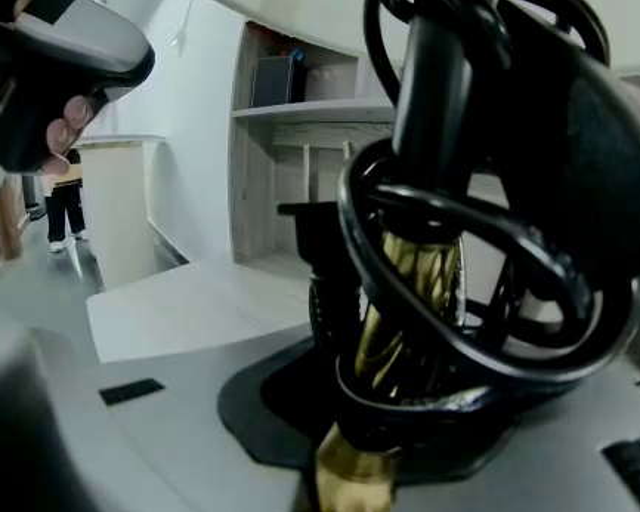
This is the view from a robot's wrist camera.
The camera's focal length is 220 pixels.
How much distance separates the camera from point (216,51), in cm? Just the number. 61
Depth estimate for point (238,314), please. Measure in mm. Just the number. 367
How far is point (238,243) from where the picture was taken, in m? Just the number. 0.51
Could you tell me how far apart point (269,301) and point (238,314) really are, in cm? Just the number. 6
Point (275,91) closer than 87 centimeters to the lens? yes
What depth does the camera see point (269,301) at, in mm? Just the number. 403
